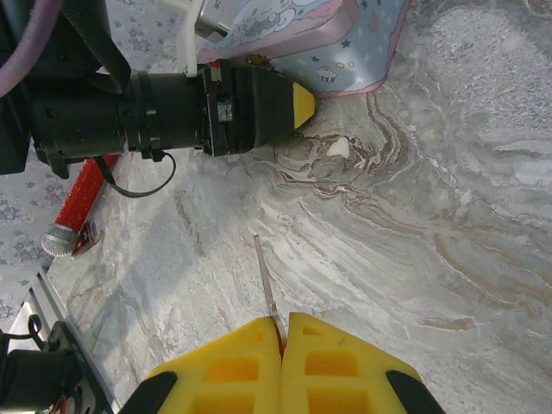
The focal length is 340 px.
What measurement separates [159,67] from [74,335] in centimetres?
47.3

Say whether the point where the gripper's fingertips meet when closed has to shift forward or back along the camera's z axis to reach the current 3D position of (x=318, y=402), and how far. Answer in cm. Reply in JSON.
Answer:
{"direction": "back", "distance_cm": 3.5}

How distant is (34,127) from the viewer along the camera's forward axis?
0.684 feet

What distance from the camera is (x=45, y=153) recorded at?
0.219m

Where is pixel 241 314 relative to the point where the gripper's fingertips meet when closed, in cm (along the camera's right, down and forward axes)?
(-3.0, 5.1, 17.7)

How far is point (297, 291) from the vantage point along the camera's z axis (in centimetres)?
24.4

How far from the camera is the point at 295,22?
0.776ft

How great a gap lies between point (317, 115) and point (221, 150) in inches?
4.25

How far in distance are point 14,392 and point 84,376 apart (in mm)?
64

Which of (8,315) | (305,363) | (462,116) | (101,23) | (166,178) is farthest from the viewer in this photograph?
(8,315)

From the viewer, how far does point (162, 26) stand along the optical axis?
71.1cm

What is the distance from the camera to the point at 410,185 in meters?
0.218

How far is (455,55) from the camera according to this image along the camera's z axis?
0.232m

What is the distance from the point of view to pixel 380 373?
0.204ft

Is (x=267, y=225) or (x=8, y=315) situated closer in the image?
(x=267, y=225)

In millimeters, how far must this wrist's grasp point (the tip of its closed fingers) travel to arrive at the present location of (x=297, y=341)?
19

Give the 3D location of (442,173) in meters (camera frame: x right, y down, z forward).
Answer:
(0.102, -0.021, 0.208)

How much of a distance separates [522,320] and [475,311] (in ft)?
0.063

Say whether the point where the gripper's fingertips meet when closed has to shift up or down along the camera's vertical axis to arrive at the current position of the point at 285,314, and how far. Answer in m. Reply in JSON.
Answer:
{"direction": "down", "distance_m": 0.042}

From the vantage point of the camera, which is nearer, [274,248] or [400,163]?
[400,163]

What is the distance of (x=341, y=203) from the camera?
0.815ft

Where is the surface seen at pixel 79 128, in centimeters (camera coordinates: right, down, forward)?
(-12.7, -5.1, 21.5)

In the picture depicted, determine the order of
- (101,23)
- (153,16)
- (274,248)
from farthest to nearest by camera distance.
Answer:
1. (153,16)
2. (274,248)
3. (101,23)

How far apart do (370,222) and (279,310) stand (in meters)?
0.092

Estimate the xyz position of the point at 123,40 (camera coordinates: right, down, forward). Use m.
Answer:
(-0.306, -0.333, 0.665)

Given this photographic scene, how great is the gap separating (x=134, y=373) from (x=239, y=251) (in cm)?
16.9

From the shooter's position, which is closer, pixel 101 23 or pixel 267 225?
pixel 101 23
